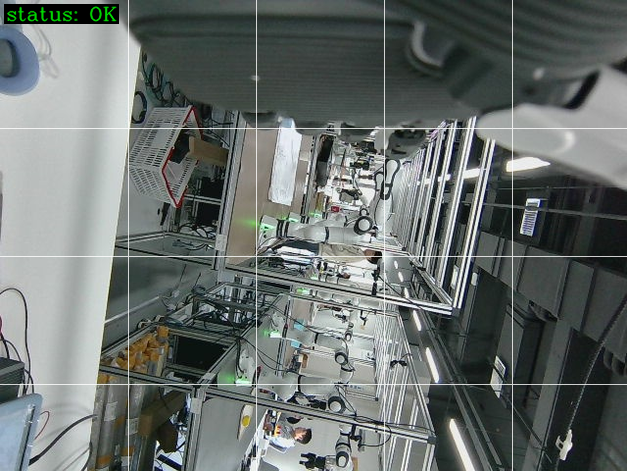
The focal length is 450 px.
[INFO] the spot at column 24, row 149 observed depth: 852 mm
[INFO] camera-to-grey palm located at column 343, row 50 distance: 90 mm
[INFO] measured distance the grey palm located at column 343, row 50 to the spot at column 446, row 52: 20 mm
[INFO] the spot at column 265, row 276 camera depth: 2254 mm
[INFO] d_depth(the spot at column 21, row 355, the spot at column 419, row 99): 813 mm
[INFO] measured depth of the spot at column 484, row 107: 93 mm
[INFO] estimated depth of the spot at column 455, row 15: 75 mm
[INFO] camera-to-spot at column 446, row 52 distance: 86 mm
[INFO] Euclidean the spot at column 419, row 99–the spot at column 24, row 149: 951 mm
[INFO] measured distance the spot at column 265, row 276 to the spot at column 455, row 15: 2210 mm
